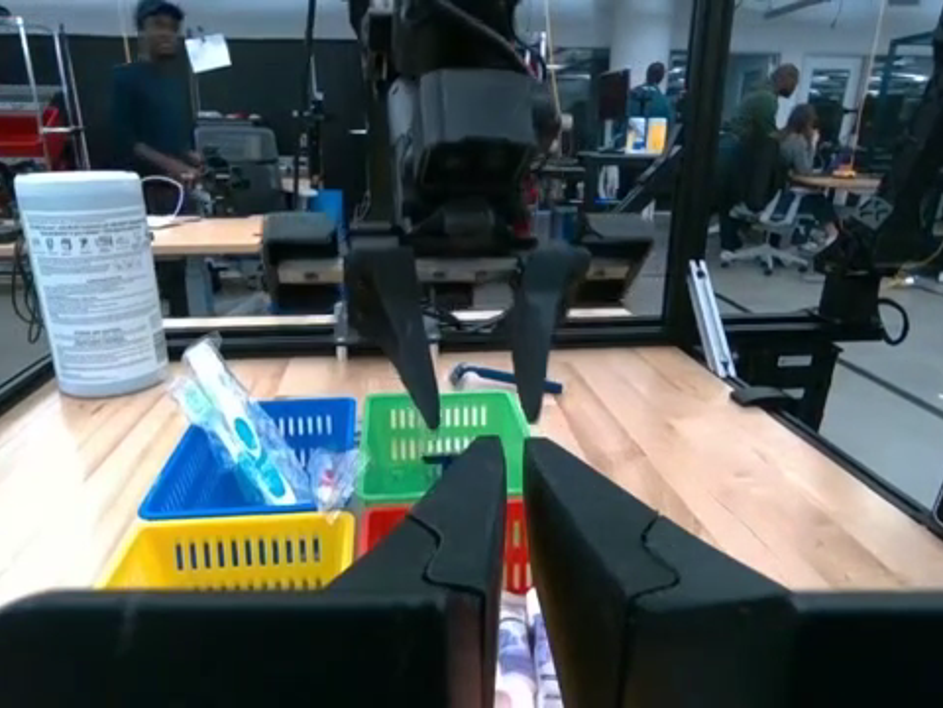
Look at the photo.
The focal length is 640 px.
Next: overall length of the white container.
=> 21.5 centimeters
